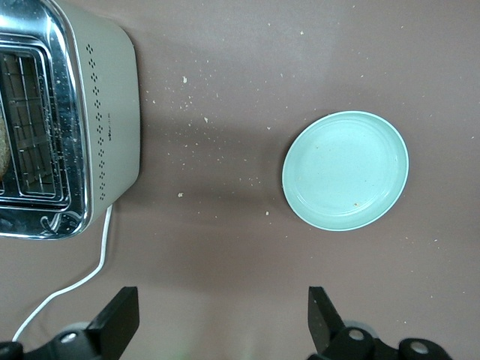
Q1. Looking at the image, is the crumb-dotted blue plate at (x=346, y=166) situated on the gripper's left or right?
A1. Hmm, right.

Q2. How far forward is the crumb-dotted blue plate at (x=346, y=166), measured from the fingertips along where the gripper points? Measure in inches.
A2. 12 inches from the fingertips.

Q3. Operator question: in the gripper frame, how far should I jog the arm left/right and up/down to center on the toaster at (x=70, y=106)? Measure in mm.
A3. In the gripper frame, pointing the fingers straight at the toaster at (x=70, y=106) calls for a shift of 149 millimetres to the left and 124 millimetres up.

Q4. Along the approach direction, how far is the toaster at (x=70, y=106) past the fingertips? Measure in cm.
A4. About 11 centimetres, forward only.

